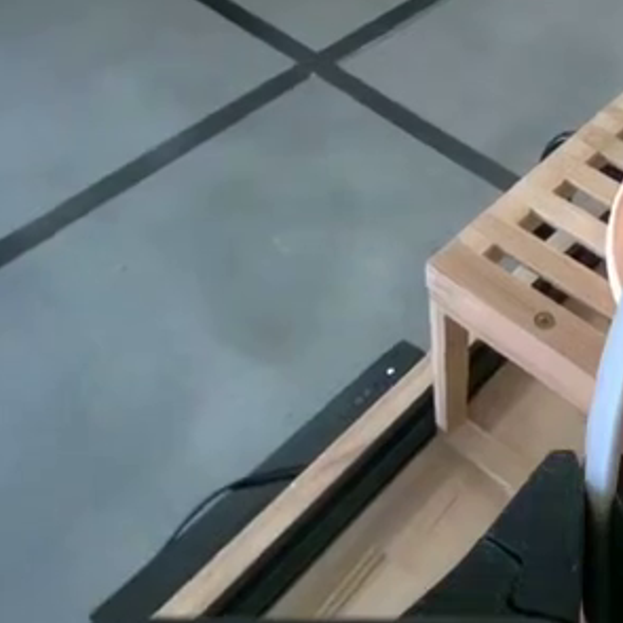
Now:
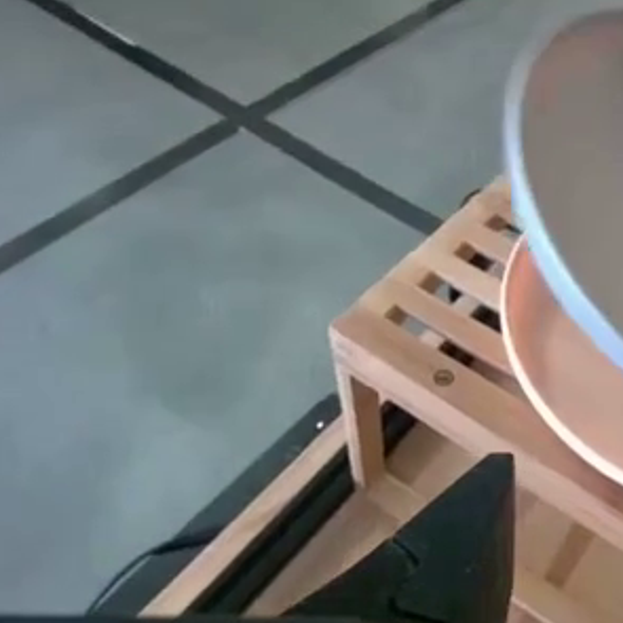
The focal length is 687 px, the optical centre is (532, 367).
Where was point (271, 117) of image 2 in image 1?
[341, 63]
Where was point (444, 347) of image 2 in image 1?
[537, 285]
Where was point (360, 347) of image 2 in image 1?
[458, 286]
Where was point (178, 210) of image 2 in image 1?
[251, 156]
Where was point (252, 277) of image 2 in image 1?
[321, 225]
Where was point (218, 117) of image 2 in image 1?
[291, 62]
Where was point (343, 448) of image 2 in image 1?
[428, 391]
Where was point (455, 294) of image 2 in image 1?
[547, 232]
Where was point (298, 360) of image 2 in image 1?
[365, 308]
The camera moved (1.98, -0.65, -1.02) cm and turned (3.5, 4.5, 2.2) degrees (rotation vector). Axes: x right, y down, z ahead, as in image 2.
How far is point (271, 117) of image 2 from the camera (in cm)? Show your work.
In image 1: (341, 63)
Lens distortion: small
With the camera's turn undone = (341, 63) rotated by (-3.5, -4.5, -2.2) degrees = (276, 113)
Shift in x = 276 − 271 = 5 px, too small to triangulate
Estimated depth ≈ 196.3 cm
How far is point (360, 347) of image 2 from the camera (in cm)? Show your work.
In image 1: (458, 286)
Lens distortion: small
With the camera's turn undone = (458, 286) rotated by (-3.5, -4.5, -2.2) degrees = (401, 332)
Shift in x = 401 − 360 = 41 px
Pixels from centre = 401 − 532 = -131 px
Depth = (focal length × move right − pixels from centre × move ahead) / shift = (687 × 1.98 − (-131) × (-1.02)) / 41 = (1360.26 − 133.62) / 41 = 1226.64 / 41 = 29.9 cm
